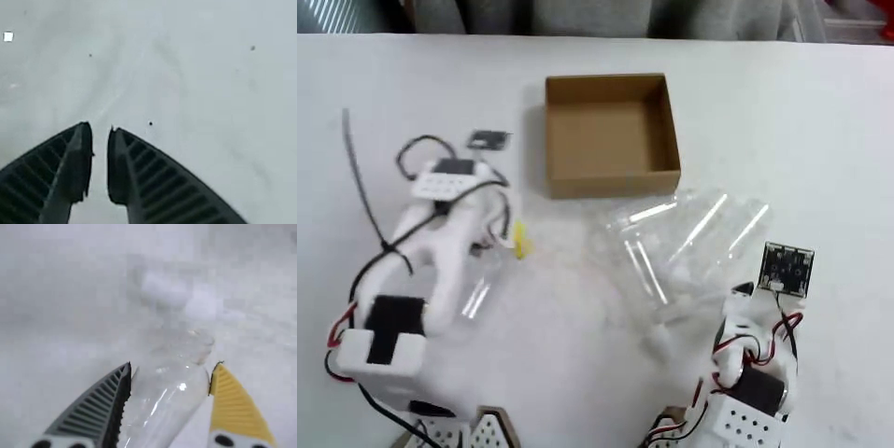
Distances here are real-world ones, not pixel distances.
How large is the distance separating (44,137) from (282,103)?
3.48 inches

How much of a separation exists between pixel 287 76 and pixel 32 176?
0.115 meters

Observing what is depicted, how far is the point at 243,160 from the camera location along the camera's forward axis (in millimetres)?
177

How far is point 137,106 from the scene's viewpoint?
6.89 inches

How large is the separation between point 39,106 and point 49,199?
6.8 cm

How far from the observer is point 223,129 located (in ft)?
0.587

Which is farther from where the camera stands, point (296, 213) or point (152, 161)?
point (296, 213)

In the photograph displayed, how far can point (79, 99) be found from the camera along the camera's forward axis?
0.171m

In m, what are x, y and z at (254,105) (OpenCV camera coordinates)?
(0.039, -0.003, 0.183)

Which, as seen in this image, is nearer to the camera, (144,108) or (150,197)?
(150,197)

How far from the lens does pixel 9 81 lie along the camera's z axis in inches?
6.58

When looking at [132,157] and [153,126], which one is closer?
[132,157]

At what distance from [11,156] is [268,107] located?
0.309 feet

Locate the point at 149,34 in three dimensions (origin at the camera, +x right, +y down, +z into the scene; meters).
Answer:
(0.000, -0.030, 0.184)

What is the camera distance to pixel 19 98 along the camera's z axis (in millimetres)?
166

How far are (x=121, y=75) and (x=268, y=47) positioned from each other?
0.196 ft

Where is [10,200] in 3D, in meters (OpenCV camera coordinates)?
(-0.029, 0.018, 0.103)

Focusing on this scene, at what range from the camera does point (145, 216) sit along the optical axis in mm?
100

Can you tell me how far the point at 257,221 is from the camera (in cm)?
17.2

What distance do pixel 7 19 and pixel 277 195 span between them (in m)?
0.114

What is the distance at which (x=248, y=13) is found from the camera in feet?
0.637
